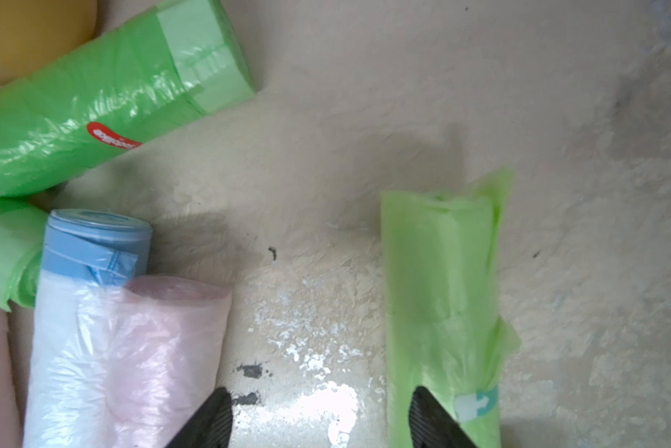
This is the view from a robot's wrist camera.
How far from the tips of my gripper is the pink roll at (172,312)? about 3.0in
